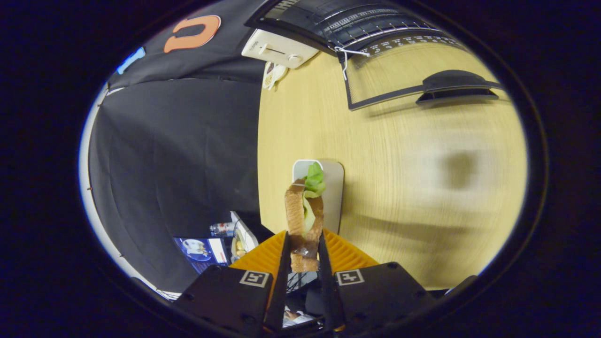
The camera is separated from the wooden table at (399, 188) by 15.4 cm.
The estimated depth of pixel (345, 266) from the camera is 7.4 cm.
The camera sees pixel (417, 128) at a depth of 13.4 cm.
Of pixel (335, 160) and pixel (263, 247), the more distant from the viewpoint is pixel (335, 160).
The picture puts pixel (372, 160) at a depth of 18.5 cm.
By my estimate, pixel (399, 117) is 15.1 cm from the camera.
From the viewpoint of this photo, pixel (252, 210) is 97.3 cm away.
